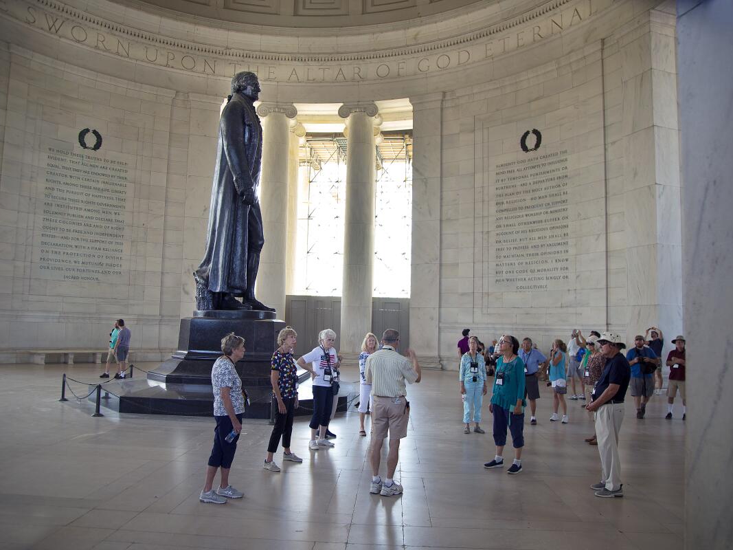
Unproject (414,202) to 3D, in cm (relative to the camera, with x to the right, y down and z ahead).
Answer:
(161, -243, 1942)

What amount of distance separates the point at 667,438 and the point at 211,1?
19496 millimetres

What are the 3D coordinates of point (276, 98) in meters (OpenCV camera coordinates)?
(-3.17, -6.20, 20.26)

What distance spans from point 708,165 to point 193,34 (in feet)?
64.5

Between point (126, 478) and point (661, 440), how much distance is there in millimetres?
6874

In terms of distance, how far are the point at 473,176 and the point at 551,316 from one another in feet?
17.0

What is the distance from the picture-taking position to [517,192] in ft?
57.3

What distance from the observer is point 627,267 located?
47.3 ft

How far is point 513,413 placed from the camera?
6.42 metres

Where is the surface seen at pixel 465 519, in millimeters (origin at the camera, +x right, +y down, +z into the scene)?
(780, 1928, 4576)

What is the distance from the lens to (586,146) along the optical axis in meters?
15.9

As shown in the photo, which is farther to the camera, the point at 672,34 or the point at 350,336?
the point at 350,336

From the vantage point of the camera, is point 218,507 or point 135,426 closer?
point 218,507

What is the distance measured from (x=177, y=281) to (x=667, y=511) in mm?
16818

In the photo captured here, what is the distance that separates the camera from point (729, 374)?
301 centimetres

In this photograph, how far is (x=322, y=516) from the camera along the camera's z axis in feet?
14.9

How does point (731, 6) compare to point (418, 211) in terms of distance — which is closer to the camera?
point (731, 6)

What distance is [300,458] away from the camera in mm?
6290

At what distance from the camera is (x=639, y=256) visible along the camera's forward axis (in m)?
14.1

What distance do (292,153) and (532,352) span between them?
18415 millimetres

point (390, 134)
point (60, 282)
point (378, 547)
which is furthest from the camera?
point (390, 134)

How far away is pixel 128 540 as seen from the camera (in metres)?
3.96

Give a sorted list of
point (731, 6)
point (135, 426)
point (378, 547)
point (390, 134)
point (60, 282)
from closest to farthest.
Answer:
point (731, 6) < point (378, 547) < point (135, 426) < point (60, 282) < point (390, 134)
